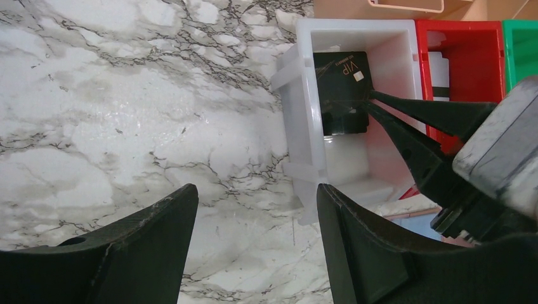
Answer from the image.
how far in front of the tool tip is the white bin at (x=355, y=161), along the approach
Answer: 11.8 centimetres
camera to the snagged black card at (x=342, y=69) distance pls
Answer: 28.5 centimetres
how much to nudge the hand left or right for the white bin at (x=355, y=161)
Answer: right: 10.6 centimetres
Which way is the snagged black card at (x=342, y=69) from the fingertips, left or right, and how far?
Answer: right: 8.3 centimetres
